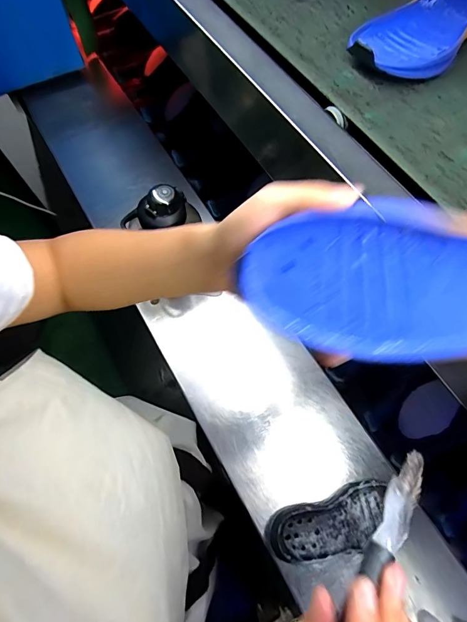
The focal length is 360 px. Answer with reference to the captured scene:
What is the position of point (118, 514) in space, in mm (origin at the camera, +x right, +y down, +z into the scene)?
(-78, 137, 259)

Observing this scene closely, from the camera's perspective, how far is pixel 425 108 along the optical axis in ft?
1.168

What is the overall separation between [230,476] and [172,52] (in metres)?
1.134

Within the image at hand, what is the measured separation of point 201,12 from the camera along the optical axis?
416 millimetres

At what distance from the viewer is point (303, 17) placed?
40.8 centimetres

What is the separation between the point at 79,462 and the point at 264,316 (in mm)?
153

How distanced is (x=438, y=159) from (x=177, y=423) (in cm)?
47.6

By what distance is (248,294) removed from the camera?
0.756 feet

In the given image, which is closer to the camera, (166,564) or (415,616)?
(166,564)

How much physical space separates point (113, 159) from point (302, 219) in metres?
0.821

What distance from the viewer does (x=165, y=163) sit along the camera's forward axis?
90.2 cm

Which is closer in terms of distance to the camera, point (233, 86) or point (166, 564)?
point (166, 564)

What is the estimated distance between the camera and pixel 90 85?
0.960 metres

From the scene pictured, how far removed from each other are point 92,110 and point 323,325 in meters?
0.977

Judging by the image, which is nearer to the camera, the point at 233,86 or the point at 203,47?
the point at 203,47

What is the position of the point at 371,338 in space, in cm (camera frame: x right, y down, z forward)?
(8.6, 1.6, 22.2)

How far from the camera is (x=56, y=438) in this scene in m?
0.238

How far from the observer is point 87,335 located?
1.378m

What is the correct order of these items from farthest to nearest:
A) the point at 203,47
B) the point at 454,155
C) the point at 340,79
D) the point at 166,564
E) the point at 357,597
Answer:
the point at 203,47 → the point at 340,79 → the point at 454,155 → the point at 166,564 → the point at 357,597

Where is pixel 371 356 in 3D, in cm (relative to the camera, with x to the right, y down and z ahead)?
(8.5, 2.7, 22.3)

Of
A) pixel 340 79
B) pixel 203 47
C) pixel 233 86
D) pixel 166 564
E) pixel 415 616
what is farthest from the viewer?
pixel 233 86

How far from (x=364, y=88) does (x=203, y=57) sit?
0.848 m

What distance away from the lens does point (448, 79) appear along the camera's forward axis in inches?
14.76
